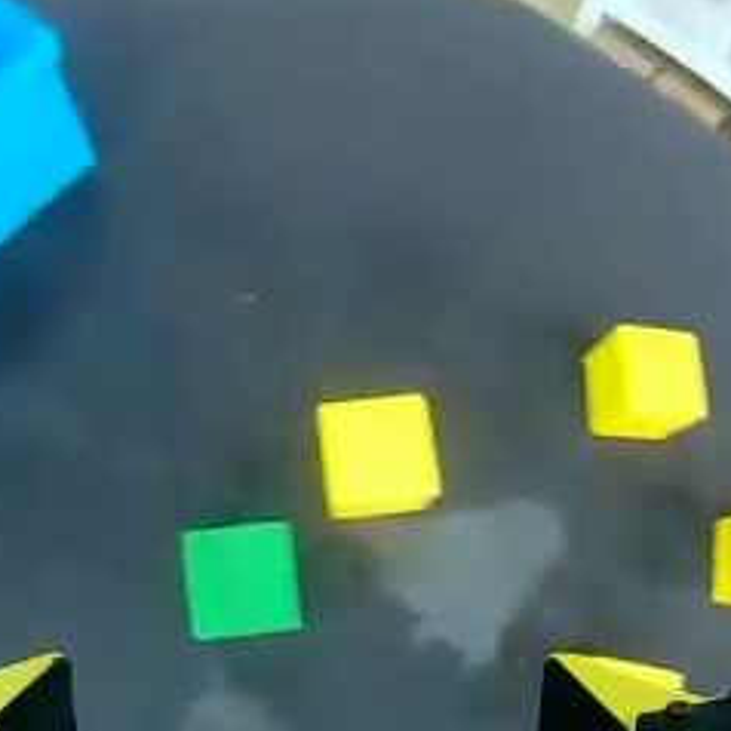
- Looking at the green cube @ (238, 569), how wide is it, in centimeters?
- 3.0cm
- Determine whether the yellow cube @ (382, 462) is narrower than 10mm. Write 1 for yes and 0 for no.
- 0
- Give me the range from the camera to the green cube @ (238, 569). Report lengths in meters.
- 0.170m
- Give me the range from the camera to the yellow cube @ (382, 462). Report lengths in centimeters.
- 17.9cm
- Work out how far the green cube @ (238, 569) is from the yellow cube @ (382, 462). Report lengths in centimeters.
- 4.9cm
